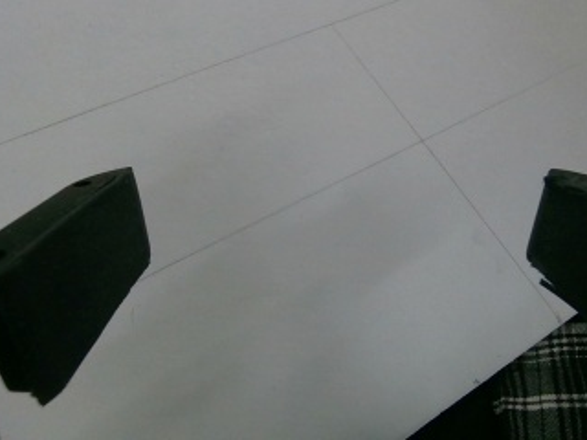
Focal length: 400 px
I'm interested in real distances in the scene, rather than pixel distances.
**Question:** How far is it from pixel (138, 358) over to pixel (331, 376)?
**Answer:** 7.6 cm

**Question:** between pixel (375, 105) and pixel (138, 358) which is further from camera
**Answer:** pixel (375, 105)

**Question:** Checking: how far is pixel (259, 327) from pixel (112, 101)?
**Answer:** 13.6 cm

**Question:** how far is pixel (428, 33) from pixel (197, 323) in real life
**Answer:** 20.9 cm

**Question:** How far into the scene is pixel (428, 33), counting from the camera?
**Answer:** 23.7 cm

